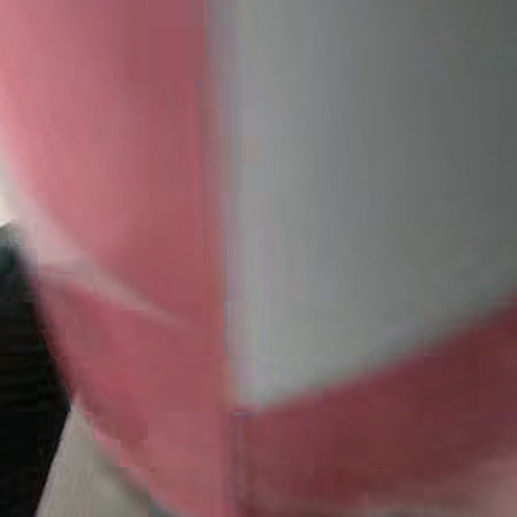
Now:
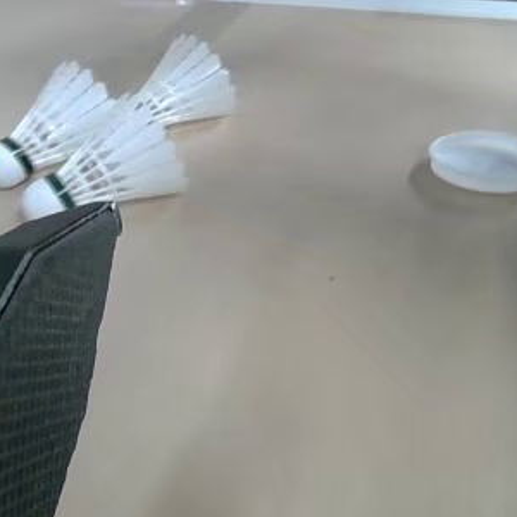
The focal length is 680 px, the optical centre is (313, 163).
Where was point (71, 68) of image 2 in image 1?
out of view
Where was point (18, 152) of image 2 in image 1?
out of view
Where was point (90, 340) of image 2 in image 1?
on the gripper
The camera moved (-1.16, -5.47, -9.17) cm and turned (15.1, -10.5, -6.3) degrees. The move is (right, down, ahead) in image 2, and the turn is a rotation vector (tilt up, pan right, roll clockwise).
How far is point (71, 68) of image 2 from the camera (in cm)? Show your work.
In image 1: out of view, so can't triangulate
Depth ~ 38.6 cm
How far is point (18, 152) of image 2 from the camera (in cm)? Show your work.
In image 1: out of view, so can't triangulate
Depth ~ 35.7 cm
